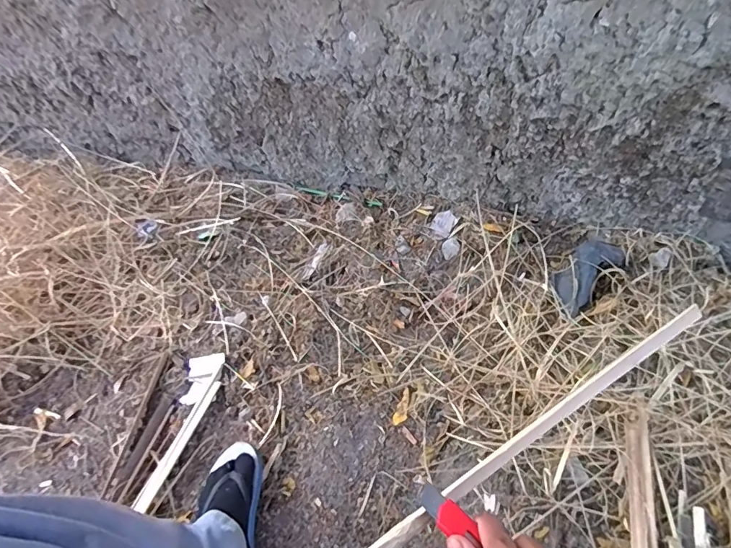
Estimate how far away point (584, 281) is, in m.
0.909
